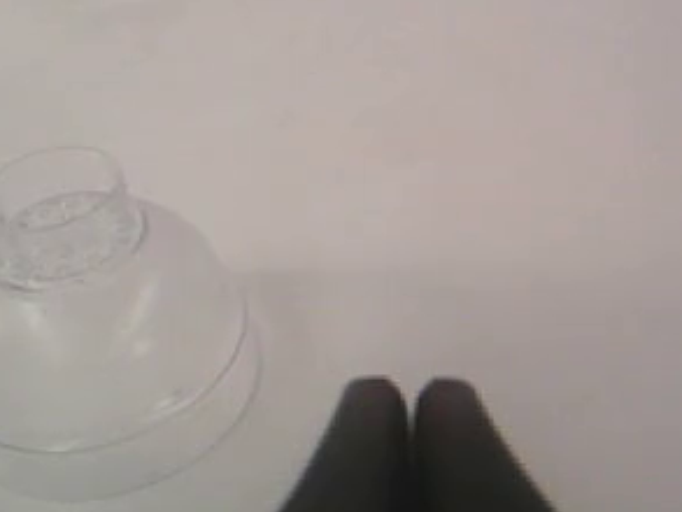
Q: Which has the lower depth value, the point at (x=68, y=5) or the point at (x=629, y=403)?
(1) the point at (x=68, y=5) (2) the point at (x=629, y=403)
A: 2
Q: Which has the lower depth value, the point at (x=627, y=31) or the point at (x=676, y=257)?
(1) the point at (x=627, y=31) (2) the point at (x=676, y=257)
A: 2
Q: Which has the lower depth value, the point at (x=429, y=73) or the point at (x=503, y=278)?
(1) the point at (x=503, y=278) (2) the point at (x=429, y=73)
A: 1
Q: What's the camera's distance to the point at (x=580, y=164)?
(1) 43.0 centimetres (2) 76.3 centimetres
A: 1
